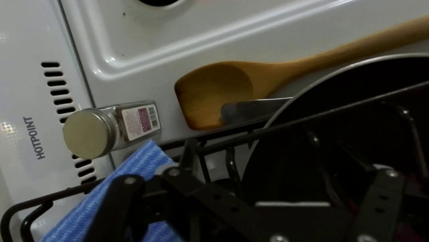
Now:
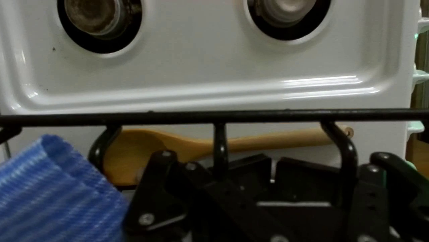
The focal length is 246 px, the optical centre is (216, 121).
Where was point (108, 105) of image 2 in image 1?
[180, 52]
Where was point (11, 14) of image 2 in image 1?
out of view
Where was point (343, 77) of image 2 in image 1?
out of view
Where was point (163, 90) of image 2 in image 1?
[232, 24]
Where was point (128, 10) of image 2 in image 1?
out of view
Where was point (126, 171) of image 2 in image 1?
[209, 113]
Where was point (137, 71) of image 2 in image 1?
[203, 13]
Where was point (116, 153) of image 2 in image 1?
[195, 96]
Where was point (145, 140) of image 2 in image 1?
[224, 74]
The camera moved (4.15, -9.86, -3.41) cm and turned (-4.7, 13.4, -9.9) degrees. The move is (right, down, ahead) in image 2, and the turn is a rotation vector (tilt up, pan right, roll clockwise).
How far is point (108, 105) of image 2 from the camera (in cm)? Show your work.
Same point in image 1: (180, 52)
Lens distortion: small
With the camera's turn undone = (180, 52) rotated by (4.7, -13.4, 9.9) degrees = (132, 14)
Parallax in y = 14 - 105 = -91 px
Pixels from centre = 14 - 121 = -107 px
Depth = (focal length * move down - pixels from centre * move ahead) / parallax = (246 * (-9.86) - (-107) * (-3.41)) / (-91) = (-2425.56 - 364.87) / (-91) = -2790.43 / (-91) = 30.7 cm
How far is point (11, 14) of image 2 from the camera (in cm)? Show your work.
Same point in image 1: out of view, so can't triangulate
Depth by eye ~ 29.4 cm
